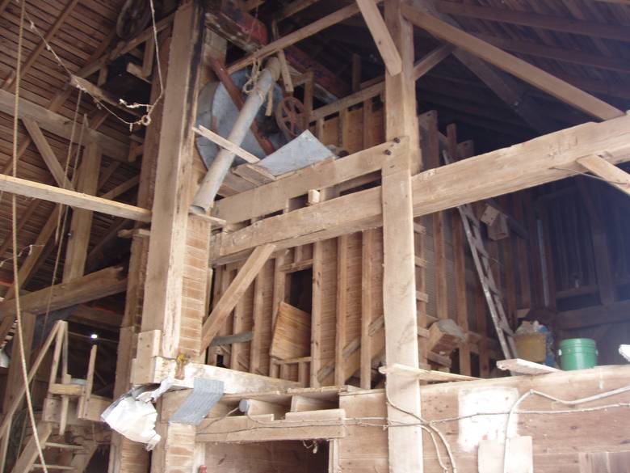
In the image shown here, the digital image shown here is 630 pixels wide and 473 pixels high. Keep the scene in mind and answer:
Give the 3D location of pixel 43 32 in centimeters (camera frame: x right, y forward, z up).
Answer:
(-357, 917, 267)

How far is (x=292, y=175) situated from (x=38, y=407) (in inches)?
249

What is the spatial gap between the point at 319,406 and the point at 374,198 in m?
2.01

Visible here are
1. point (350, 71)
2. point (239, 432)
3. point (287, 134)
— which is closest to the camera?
point (239, 432)

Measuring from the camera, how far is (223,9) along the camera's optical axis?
26.6 feet

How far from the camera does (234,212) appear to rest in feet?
25.5

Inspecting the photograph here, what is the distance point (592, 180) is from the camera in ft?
37.0

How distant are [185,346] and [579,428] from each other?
149 inches

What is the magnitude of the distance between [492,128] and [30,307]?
736 centimetres

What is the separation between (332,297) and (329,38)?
3.90 meters

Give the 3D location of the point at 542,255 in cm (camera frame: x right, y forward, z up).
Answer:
(379, 1166, -31)

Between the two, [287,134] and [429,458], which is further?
[287,134]

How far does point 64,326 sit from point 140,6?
423 cm

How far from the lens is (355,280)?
26.0 ft

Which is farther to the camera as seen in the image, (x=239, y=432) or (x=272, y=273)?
(x=272, y=273)

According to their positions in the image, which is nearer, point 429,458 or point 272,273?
point 429,458

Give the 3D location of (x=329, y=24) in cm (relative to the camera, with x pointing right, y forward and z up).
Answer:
(16, 757, 229)

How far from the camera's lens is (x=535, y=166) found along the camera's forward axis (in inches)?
226

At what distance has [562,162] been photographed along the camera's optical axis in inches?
221

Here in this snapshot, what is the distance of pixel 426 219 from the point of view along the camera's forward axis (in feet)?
28.8

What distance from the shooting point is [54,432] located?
28.1 feet

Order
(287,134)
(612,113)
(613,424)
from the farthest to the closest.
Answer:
(287,134) > (612,113) > (613,424)

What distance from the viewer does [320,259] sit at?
8250 millimetres
